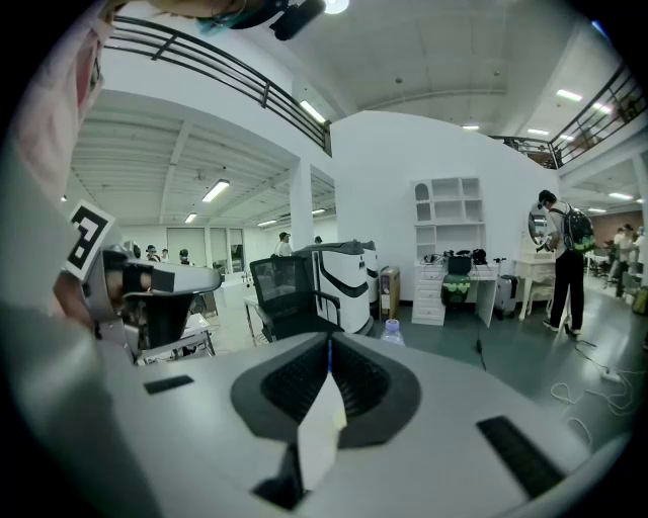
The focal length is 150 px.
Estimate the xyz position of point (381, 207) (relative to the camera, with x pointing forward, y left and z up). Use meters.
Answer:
(2.280, -0.788, 0.774)

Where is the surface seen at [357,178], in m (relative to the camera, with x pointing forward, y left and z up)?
(2.431, -0.460, 1.346)

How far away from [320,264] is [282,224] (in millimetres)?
4913

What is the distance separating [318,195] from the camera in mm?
4178

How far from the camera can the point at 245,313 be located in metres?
2.89

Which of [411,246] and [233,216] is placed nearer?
[411,246]

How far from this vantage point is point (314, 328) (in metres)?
1.07

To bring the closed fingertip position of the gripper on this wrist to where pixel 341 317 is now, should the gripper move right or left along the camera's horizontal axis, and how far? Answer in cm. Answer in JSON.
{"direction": "right", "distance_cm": 9.9}

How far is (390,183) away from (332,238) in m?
3.06

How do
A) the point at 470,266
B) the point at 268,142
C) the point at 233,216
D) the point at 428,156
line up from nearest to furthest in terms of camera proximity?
the point at 470,266
the point at 268,142
the point at 428,156
the point at 233,216

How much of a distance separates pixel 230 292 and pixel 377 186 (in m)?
3.97

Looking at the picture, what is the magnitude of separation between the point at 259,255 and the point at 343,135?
5102 millimetres

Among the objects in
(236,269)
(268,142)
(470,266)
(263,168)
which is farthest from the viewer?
(236,269)

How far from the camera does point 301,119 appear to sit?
2137mm

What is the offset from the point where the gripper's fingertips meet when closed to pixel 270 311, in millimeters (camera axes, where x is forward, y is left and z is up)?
(993, 457, -365)

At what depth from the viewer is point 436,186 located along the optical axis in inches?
68.68

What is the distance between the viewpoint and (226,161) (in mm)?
1949

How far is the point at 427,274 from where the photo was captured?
1574 mm

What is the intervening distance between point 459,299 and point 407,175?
183.7 cm

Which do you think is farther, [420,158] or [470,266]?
[420,158]

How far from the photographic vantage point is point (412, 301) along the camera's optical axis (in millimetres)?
2166

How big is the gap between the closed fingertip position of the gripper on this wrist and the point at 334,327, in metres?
1.09

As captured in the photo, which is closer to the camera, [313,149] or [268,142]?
[268,142]

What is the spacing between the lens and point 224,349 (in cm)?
164.5

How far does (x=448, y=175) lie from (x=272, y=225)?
5737 millimetres

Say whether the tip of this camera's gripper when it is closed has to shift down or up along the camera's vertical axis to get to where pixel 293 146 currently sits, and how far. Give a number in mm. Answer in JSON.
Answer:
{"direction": "up", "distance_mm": 1580}

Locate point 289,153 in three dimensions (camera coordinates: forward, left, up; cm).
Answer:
(178.3, 56.2, 139.4)
